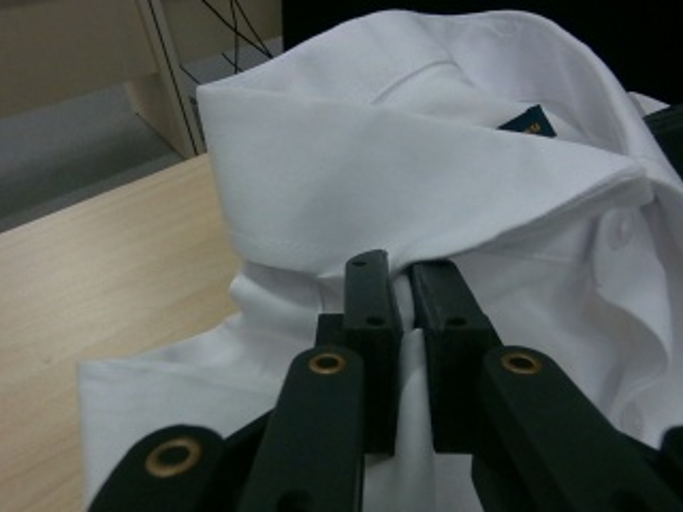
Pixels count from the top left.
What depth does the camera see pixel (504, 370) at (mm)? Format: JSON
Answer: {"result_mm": 65}
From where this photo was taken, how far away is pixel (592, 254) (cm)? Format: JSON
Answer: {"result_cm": 9.9}
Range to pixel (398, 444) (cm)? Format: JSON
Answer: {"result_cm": 7.6}
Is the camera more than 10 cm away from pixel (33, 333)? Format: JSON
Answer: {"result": true}
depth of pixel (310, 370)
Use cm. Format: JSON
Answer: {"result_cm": 6.8}
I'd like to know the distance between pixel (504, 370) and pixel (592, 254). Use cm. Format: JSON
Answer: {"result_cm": 4.8}
